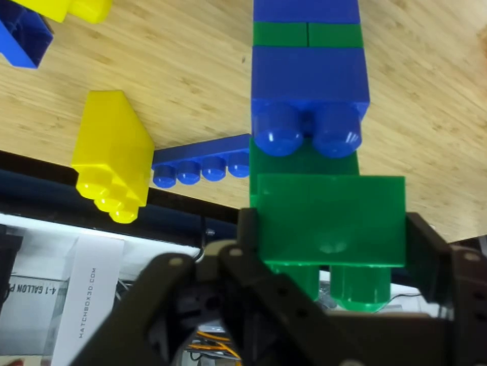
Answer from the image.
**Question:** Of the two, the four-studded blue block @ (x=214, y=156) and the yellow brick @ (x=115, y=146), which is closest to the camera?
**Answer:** yellow brick

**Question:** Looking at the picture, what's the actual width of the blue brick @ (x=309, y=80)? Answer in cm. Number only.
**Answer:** 6.2

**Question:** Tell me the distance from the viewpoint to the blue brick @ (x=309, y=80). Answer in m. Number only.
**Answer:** 0.203

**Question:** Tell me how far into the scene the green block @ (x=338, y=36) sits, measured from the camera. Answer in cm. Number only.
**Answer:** 21.6

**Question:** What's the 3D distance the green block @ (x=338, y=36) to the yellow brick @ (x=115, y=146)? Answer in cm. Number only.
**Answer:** 20.9

